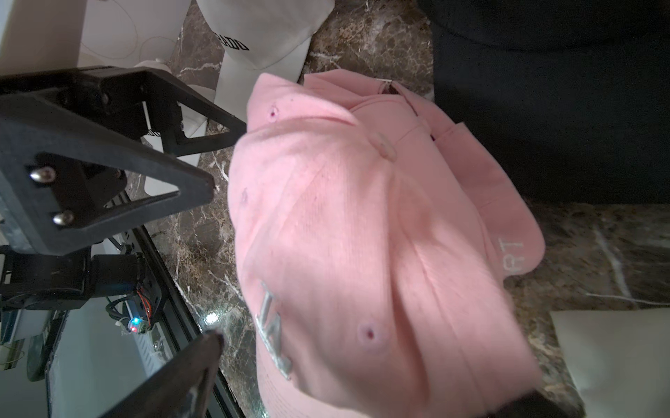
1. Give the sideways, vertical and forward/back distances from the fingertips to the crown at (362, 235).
0.8cm to the right; 4.8cm up; 0.0cm back
